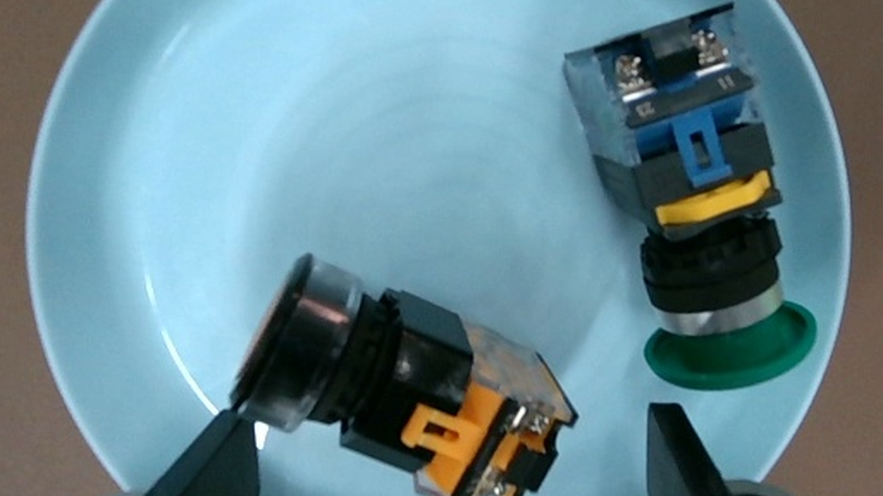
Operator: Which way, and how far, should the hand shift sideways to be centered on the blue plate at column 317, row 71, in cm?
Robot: Something like 3.3 centimeters left.
